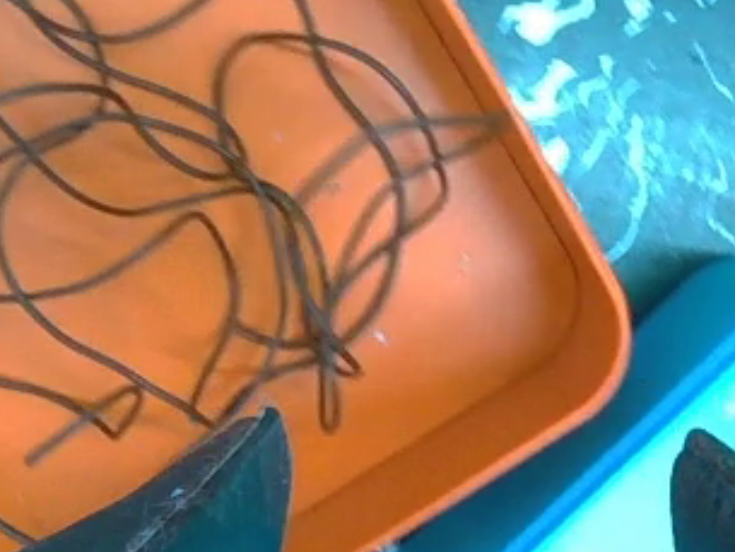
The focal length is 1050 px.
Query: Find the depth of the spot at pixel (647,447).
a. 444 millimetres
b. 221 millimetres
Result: b
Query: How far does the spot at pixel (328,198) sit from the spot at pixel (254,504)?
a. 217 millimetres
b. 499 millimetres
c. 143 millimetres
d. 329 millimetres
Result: c
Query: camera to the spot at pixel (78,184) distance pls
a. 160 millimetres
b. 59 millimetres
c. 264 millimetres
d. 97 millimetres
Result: c
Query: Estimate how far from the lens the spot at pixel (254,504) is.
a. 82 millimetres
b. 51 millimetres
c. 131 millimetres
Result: c
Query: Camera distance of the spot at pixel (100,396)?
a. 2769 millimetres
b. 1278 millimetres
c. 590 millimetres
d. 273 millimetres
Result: d
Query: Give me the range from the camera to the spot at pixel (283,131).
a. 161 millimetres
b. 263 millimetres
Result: b
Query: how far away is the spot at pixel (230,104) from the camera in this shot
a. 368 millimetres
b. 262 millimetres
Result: b
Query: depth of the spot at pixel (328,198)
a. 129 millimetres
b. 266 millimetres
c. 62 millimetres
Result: b
